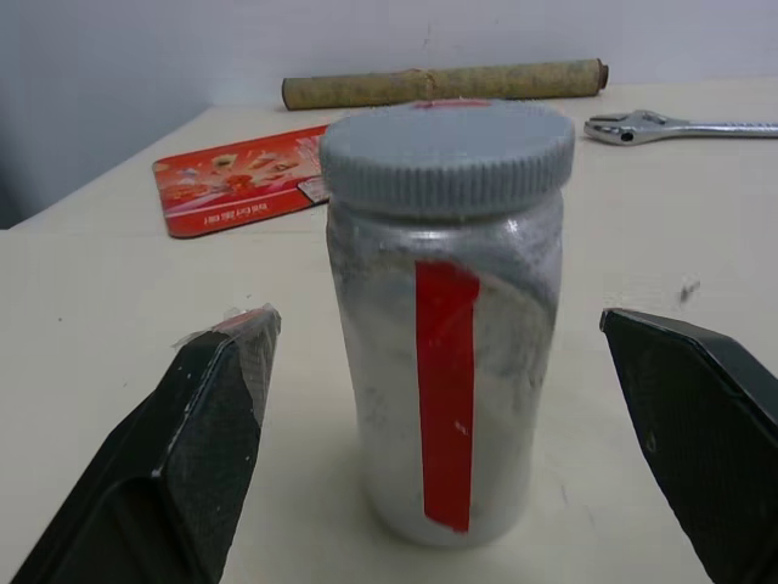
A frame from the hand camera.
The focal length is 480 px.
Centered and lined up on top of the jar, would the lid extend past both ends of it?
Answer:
No
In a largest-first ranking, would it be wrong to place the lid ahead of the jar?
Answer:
Yes
